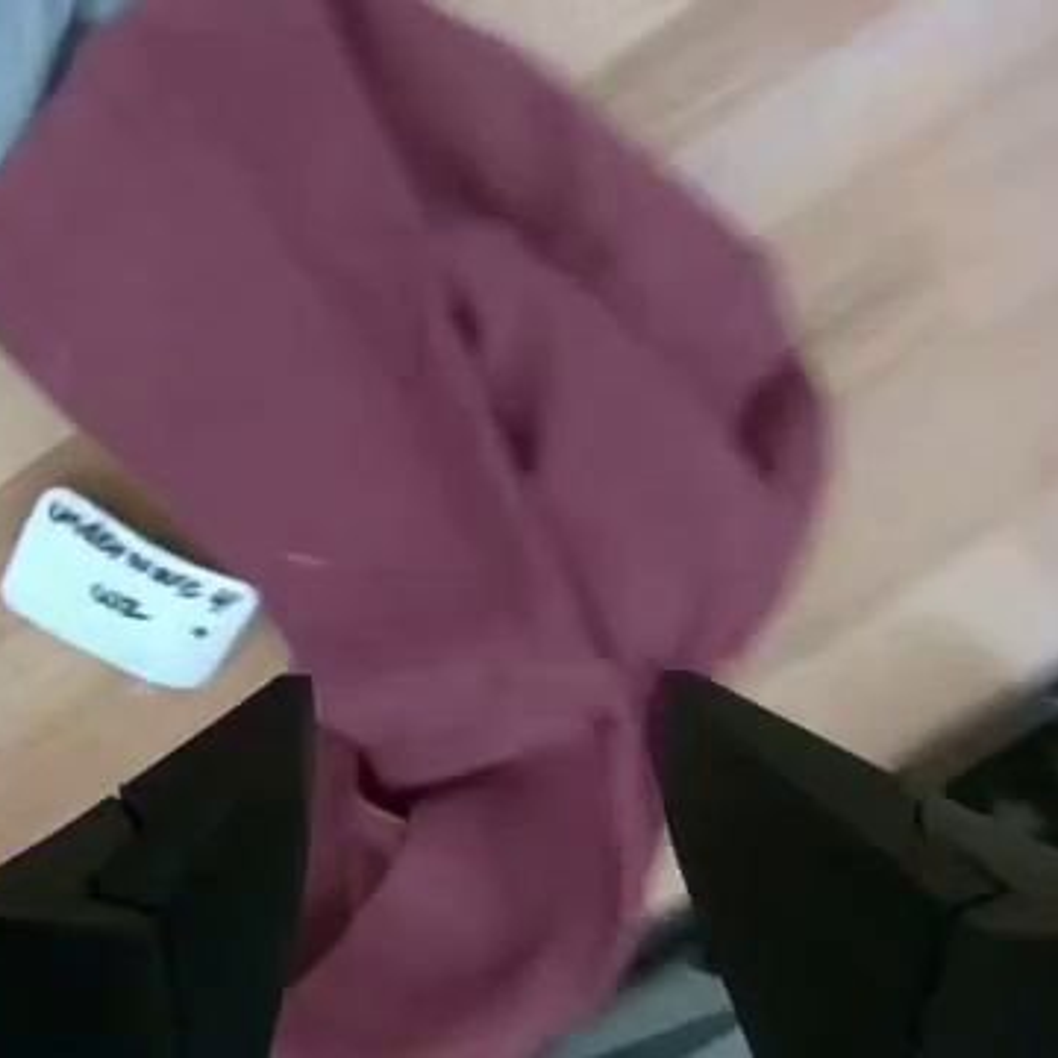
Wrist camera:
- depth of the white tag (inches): 8.0
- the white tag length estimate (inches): 2.0
